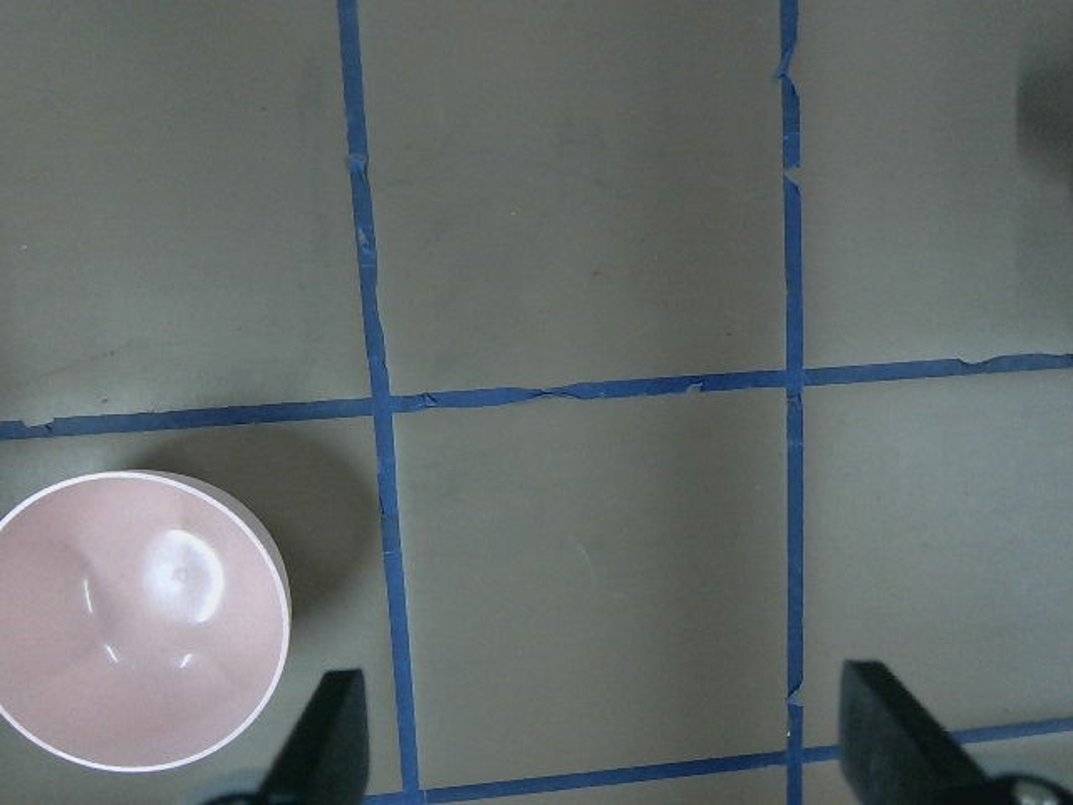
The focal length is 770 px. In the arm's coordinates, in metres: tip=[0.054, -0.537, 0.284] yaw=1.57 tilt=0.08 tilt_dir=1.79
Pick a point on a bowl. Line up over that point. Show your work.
Bowl: at (146, 607)
Where the gripper would land: (523, 469)
Error right in the picture ≈ -0.211 m
Error up in the picture ≈ -0.071 m
Picture right, in the arm's axes = (cos(yaw), sin(yaw)) = (cos(1.57), sin(1.57)) = (0.001, 1.000)
Picture up, in the arm's axes = (-sin(yaw), cos(yaw)) = (-1.000, 0.001)
Move = error right × picture right + error up × picture up = -0.211 × (0.001, 1.000) + (-0.071) × (-1.000, 0.001) = (0.071, -0.211) m
New position = tip + move = (0.054, -0.537) + (0.071, -0.211) = (0.125, -0.748) m
Length of the move = √(0.071² + (-0.211)²) = 0.223 m
Lined up before moving (within 0.02 m)? 0.223 ≥ 0.02, so no
